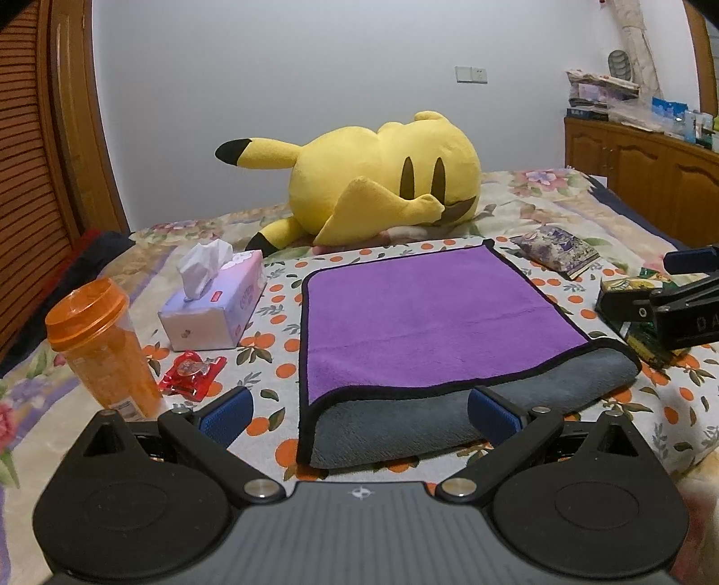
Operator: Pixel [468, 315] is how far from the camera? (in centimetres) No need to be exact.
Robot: 36 centimeters
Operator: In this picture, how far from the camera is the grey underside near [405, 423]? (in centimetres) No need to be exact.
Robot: 22 centimeters
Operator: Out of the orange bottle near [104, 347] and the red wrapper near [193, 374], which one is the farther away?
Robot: the red wrapper
